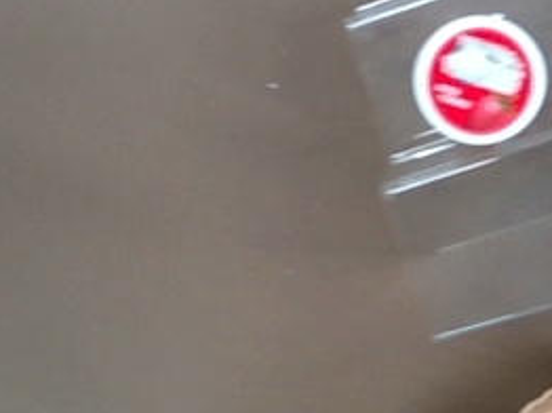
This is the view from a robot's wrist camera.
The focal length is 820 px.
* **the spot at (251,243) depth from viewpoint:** 0.55 m
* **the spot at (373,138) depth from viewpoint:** 0.52 m
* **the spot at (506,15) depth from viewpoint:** 0.40 m
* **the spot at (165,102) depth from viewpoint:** 0.54 m
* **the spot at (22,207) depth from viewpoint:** 0.58 m
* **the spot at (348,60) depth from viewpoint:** 0.51 m
